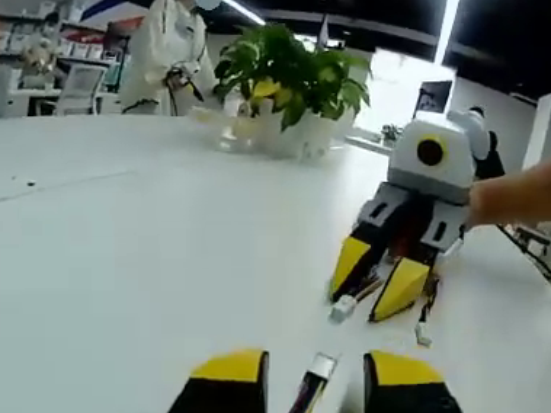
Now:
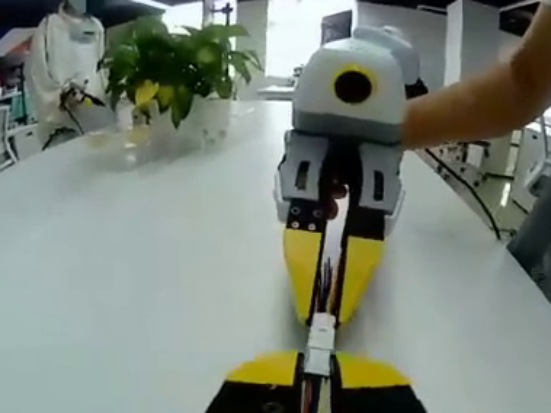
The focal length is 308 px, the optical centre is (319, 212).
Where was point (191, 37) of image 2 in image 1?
[314, 55]
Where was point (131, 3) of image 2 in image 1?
[244, 17]
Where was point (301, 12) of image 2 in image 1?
[402, 73]
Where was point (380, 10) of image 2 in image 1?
[475, 90]
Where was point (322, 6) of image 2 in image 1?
[423, 72]
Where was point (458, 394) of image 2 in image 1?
[529, 402]
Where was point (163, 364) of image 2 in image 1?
[246, 298]
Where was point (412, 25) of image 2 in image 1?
[502, 111]
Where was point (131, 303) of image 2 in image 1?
[220, 242]
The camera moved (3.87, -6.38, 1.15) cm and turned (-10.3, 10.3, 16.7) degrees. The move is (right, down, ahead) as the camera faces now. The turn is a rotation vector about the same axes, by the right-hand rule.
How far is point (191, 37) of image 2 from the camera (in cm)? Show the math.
In image 1: (314, 55)
Lens distortion: too large to triangulate
Depth by eye ~ 53.3 cm
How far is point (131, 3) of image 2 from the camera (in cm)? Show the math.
In image 1: (244, 17)
Lens distortion: too large to triangulate
Depth by eye ~ 404.3 cm
